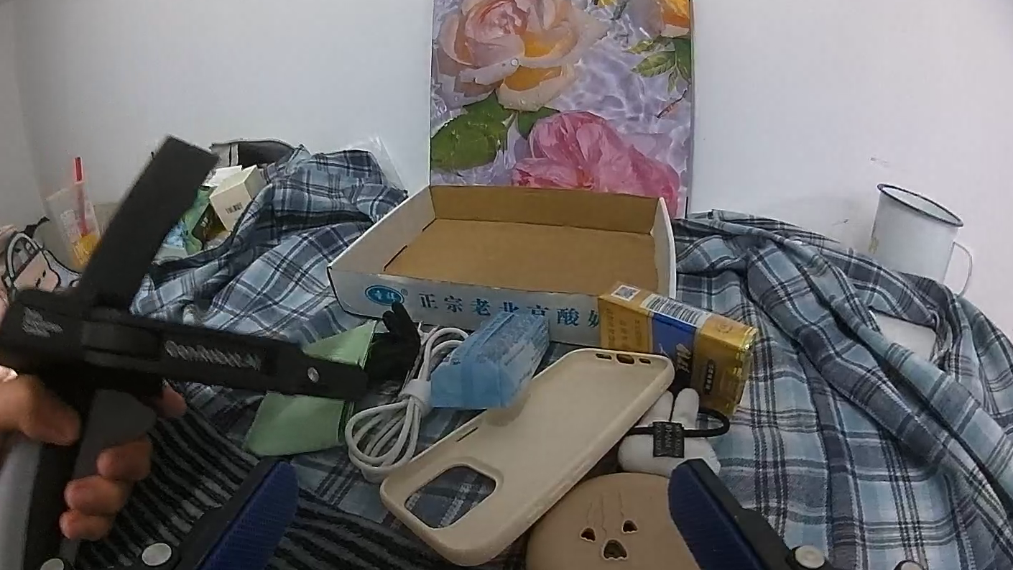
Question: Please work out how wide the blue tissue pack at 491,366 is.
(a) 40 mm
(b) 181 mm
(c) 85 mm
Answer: a

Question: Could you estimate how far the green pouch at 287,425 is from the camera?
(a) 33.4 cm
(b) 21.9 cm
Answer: b

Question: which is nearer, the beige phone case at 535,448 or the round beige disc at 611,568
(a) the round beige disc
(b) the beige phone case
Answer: a

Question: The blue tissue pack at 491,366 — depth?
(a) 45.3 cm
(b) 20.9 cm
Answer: b

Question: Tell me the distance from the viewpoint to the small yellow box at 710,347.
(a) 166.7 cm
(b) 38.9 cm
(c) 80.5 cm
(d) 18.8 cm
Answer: d

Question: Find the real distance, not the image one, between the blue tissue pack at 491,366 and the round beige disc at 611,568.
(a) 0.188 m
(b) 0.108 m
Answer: b

